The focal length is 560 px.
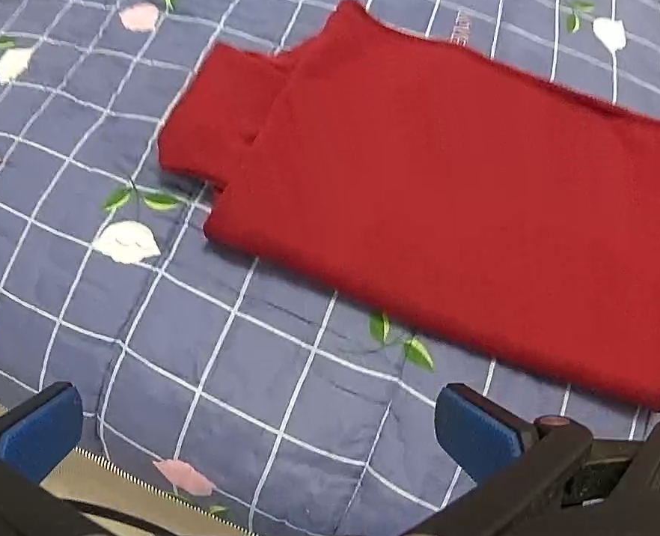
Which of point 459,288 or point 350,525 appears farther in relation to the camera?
point 459,288

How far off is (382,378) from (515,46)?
37.1 centimetres

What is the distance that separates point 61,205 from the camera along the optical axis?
1.499 feet

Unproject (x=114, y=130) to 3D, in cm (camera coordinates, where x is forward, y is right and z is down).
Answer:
(49.0, -20.2, -13.1)

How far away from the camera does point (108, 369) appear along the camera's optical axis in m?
0.416

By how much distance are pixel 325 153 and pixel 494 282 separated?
0.175 m

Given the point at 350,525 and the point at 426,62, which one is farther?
the point at 426,62

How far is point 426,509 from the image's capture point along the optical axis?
1.245ft

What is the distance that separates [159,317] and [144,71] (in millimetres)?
261

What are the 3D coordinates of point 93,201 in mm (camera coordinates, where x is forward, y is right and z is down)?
(460, -208, -59)

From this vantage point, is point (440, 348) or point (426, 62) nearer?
point (440, 348)

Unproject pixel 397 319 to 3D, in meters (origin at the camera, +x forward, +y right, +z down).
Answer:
(0.424, 0.052, 0.039)

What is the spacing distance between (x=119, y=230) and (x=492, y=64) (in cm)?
37.8

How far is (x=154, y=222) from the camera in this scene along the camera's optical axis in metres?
0.458

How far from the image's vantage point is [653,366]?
15.34 inches

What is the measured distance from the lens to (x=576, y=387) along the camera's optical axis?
40.7 centimetres

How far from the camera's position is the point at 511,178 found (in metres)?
0.462

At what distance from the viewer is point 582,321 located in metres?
0.417

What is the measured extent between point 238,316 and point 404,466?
17.2cm

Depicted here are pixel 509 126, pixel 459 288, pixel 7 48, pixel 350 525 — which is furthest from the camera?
pixel 7 48

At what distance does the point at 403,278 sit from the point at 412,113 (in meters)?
0.155

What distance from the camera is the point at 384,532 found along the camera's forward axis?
379 millimetres

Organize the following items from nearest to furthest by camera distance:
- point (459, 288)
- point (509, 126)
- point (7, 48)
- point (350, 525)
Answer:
point (350, 525), point (459, 288), point (509, 126), point (7, 48)
